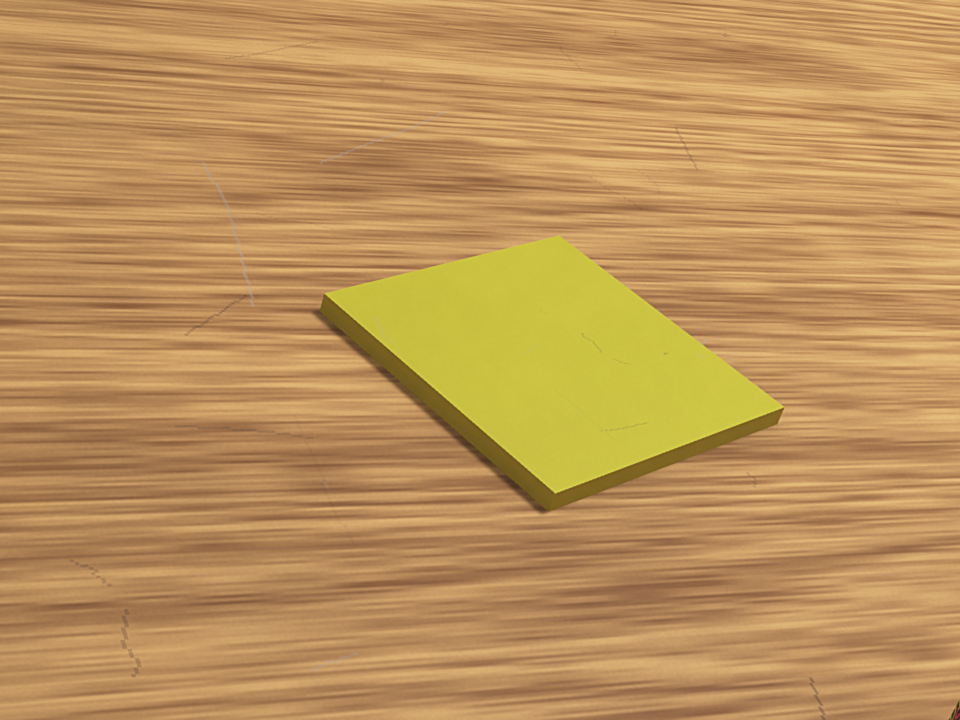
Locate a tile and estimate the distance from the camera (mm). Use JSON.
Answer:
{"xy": [551, 367], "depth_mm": 389}

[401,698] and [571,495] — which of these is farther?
[571,495]

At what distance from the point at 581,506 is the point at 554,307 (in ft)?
0.20

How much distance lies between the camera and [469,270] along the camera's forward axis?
1.353 feet

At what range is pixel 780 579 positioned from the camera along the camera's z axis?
35.8 cm

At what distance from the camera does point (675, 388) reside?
0.40m

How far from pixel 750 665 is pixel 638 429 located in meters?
0.06

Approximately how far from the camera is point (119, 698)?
0.949ft

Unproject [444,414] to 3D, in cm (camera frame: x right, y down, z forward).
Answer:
(-0.7, 1.0, 37.1)

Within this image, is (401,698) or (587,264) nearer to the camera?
(401,698)

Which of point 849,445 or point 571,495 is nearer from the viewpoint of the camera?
point 571,495

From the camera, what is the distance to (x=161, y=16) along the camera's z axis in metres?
0.49

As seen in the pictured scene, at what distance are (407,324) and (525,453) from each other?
0.140 feet

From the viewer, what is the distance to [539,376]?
38.5cm

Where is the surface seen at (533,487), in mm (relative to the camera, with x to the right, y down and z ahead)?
(10, 23, 358)

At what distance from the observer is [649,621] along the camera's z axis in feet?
1.11

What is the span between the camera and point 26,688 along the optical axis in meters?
0.29

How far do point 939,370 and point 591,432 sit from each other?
106 millimetres
